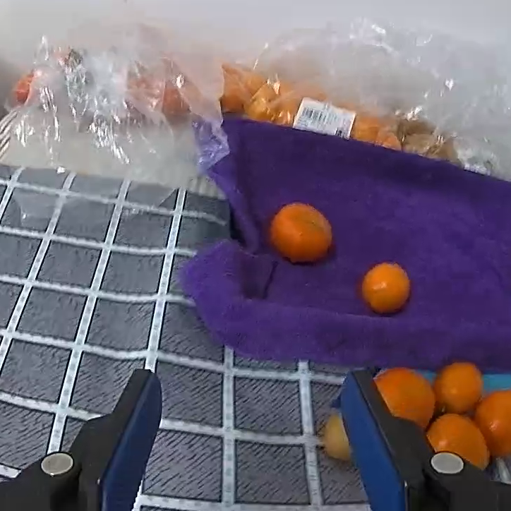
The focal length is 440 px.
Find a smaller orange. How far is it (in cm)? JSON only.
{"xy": [385, 287], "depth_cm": 26.0}
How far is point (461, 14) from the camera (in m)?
0.412
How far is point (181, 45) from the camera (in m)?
0.458
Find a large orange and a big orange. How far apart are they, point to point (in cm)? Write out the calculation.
Large orange: at (503, 415), depth ≈ 20.4 cm
Big orange: at (299, 227), depth ≈ 27.5 cm
Gap across the image ≈ 15.4 cm
Depth gap = 27.5 − 20.4 = 7.1 cm
Straight-line distance = √(gap across the image² + depth gap²) = √(15.4² + 7.1²) = 17.0 cm
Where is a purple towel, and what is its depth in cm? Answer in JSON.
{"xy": [456, 227], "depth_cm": 36.6}
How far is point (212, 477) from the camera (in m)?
0.186
